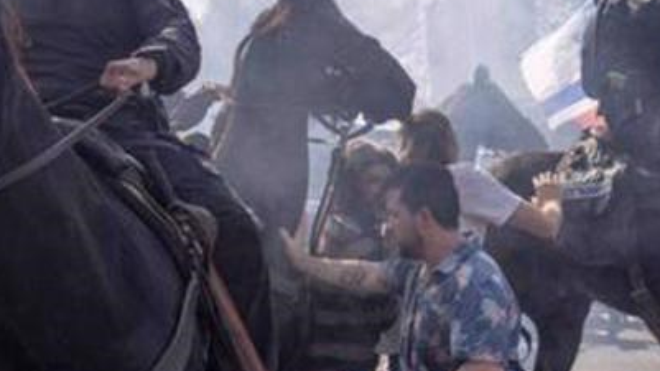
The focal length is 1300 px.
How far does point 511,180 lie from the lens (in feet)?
25.1

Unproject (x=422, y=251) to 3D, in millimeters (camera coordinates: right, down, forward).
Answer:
(332, 237, 4640)

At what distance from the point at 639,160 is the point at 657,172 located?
0.14 m

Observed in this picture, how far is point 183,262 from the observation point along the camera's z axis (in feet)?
12.3

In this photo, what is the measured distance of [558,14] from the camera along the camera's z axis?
46026 mm

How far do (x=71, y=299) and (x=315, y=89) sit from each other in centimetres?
292

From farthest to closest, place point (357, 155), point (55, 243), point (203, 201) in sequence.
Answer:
point (357, 155), point (203, 201), point (55, 243)

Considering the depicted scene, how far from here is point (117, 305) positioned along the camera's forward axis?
340cm

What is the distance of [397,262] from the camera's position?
5.49 m

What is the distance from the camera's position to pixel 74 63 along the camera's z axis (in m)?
4.35

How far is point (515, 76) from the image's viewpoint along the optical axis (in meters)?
41.4

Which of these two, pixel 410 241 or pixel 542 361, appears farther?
pixel 542 361

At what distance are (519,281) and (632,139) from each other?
1.02 metres

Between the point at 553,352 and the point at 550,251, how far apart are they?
0.55 m

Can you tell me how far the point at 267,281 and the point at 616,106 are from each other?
3.01m

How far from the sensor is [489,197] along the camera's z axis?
5.80 m

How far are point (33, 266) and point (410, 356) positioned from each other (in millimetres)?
1851

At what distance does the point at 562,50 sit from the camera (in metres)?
9.69

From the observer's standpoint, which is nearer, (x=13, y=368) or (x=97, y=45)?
(x=13, y=368)

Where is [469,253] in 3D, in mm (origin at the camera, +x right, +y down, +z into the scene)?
(498, 240, 4588)

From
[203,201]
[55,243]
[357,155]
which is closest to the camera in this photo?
[55,243]

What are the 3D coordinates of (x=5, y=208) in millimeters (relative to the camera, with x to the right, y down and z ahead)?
(-790, 58, 3188)

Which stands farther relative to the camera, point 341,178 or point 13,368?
point 341,178
